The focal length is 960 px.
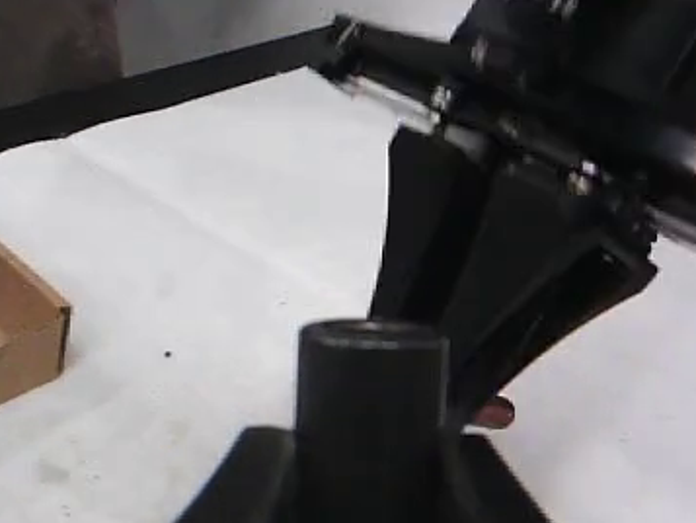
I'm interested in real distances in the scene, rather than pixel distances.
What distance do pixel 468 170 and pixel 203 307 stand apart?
1.068 ft

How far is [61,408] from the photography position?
1.453 feet

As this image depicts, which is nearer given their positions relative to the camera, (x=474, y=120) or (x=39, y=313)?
(x=474, y=120)

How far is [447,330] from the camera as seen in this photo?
8.55 inches

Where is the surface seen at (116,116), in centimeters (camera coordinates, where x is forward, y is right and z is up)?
(69.9, -16.8, 10.6)

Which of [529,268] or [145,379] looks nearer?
[529,268]

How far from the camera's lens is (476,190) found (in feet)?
0.744

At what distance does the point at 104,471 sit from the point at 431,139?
25.8 cm

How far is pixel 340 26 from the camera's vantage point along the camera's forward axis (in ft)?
0.877

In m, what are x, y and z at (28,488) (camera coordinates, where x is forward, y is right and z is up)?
(0.402, -0.132, -0.094)

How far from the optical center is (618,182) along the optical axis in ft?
0.673

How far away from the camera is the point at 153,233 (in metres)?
0.579

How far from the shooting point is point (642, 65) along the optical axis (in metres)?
0.203

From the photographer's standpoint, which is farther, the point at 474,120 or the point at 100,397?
the point at 100,397

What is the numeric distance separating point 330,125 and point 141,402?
13.99 inches

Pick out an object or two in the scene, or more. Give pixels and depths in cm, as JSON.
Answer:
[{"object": "sleeve", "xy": [373, 443], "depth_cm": 11.1}]

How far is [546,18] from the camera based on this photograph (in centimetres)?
20.8
